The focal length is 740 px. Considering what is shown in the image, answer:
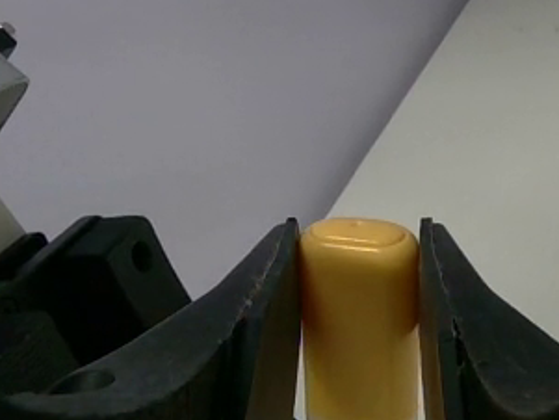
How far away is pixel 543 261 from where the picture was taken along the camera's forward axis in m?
0.45

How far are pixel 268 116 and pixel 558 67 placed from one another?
12.07 inches

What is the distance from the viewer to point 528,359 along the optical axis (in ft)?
0.27

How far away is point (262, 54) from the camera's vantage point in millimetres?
731

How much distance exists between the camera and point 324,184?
0.78m

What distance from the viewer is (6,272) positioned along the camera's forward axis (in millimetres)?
175

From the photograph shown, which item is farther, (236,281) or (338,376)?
(338,376)

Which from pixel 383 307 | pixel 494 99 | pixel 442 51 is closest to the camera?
pixel 383 307

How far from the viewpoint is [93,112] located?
2.256 feet

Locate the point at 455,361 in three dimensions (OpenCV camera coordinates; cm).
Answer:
(2.0, 1.7, 8.3)

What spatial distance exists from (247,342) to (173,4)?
64.2 centimetres

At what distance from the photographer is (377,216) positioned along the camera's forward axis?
62.5 centimetres

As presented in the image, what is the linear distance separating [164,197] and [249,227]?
0.302ft

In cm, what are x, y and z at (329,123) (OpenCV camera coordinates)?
(5.3, -9.1, 77.1)

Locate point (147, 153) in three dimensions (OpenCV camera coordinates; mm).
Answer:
(-121, -54, 712)

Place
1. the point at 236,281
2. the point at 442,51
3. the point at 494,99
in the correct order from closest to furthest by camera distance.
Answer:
1. the point at 236,281
2. the point at 494,99
3. the point at 442,51

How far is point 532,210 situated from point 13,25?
45.9cm

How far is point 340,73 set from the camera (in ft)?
2.51

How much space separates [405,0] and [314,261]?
692 mm

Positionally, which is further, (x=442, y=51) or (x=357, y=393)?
(x=442, y=51)

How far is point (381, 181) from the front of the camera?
656 millimetres

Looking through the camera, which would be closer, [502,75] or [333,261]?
[333,261]

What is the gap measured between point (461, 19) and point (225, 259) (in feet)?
1.11
